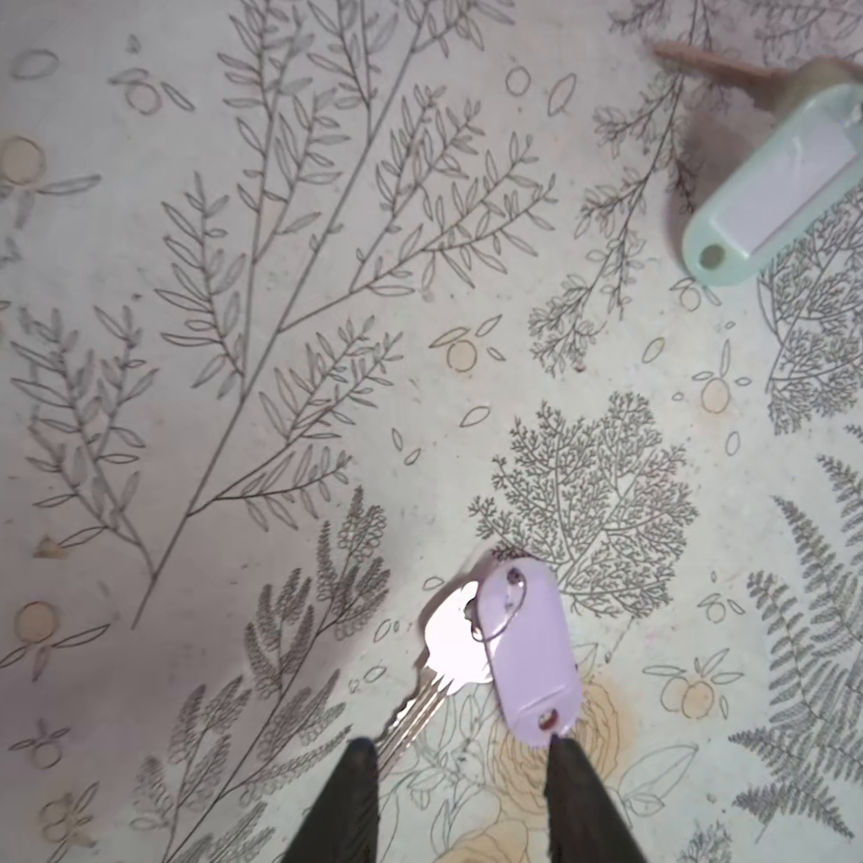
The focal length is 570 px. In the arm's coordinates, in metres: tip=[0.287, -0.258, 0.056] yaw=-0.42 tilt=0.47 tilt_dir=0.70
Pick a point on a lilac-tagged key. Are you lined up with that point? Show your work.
Lilac-tagged key: pixel (521, 628)
Where the gripper would land: (418, 653)
Offset right in the image ≈ 0.027 m
Offset up in the image ≈ 0.003 m
Image right, in the arm's axes = (cos(yaw), sin(yaw)) = (cos(-0.42), sin(-0.42)) = (0.913, -0.408)
Image up, in the arm's axes = (-sin(yaw), cos(yaw)) = (0.408, 0.913)
Move = offset right * image right + offset up * image up = 0.027 * (0.913, -0.408) + 0.003 * (0.408, 0.913) = (0.026, -0.008) m
New position = tip + move = (0.287, -0.258) + (0.026, -0.008) = (0.313, -0.266) m
Distance to move = sqrt(0.026^2 + (-0.008)^2) = 0.027 m
Lined up (within 0.02 m)? 0.027 >= 0.02, so no
